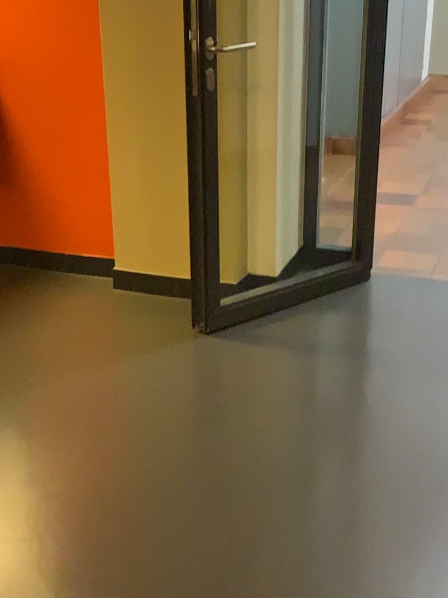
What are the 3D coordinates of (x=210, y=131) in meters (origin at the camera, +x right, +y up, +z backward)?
(-0.05, 0.59, -3.06)

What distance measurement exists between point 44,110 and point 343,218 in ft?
5.70

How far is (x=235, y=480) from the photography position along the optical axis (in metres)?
2.43

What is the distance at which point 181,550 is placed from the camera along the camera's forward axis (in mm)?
2146

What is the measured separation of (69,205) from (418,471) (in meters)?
2.05

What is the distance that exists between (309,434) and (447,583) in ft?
2.32

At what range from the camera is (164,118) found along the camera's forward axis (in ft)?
11.1

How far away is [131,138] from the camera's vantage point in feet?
11.6

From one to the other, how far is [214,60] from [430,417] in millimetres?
1389

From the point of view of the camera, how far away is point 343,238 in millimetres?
4454

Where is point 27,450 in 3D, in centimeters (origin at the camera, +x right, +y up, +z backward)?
(-57, -44, -256)

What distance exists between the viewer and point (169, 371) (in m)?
3.04

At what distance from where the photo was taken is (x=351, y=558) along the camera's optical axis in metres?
2.12

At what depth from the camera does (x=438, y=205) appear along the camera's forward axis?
15.9 ft

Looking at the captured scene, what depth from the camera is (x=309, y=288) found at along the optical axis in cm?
366

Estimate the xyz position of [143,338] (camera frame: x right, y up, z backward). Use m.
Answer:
(-0.30, -0.15, -3.29)
